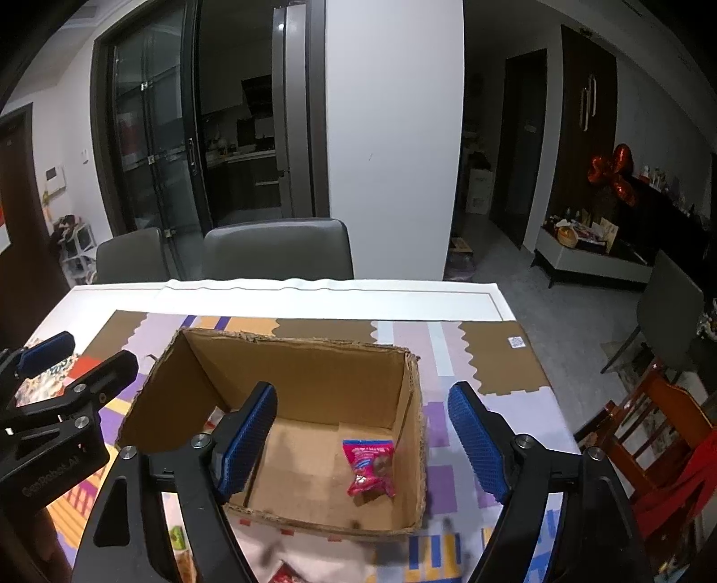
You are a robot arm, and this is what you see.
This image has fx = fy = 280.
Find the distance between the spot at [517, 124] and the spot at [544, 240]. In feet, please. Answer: It comes to 5 ft.
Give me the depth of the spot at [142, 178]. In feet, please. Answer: The spot at [142, 178] sits about 4 ft away.
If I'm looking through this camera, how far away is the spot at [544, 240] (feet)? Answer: That's 6 ft.
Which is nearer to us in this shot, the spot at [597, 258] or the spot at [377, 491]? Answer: The spot at [377, 491] is closest.
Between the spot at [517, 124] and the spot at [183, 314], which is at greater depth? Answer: The spot at [517, 124] sits farther back.
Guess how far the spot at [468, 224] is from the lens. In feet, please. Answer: It's about 10 ft away.
